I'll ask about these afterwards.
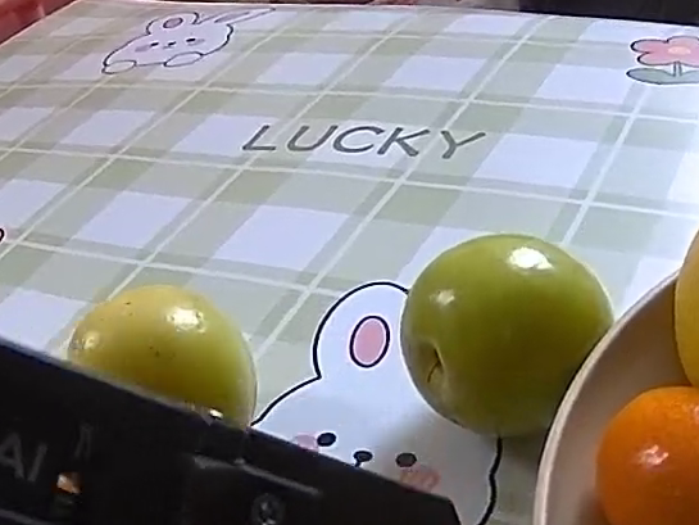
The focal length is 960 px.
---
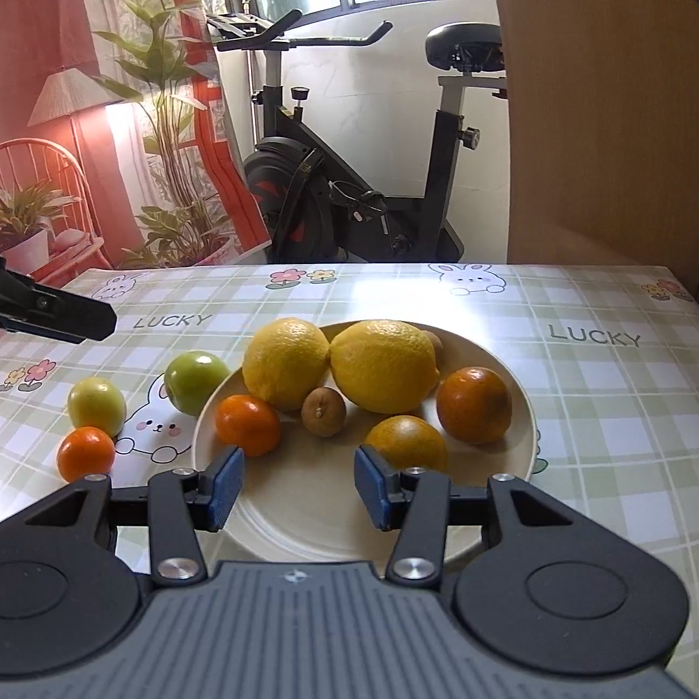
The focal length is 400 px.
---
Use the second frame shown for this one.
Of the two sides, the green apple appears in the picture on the left.
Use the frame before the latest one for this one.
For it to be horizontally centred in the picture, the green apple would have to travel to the left.
